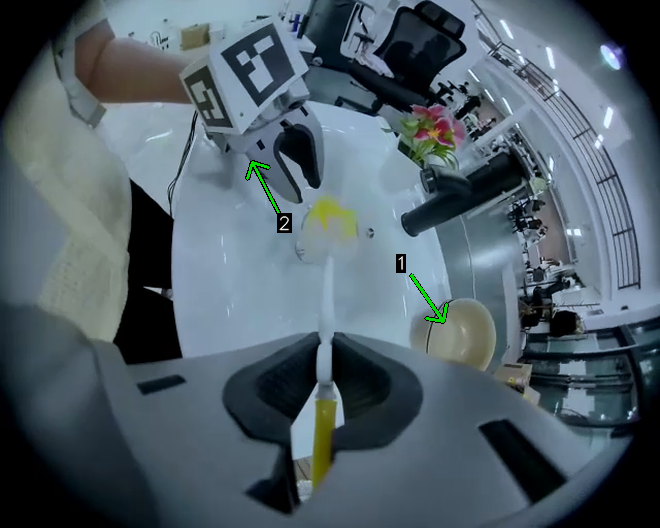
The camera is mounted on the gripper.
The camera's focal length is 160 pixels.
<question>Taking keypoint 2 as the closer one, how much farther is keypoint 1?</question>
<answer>It's 5.8 centimeters deeper.</answer>
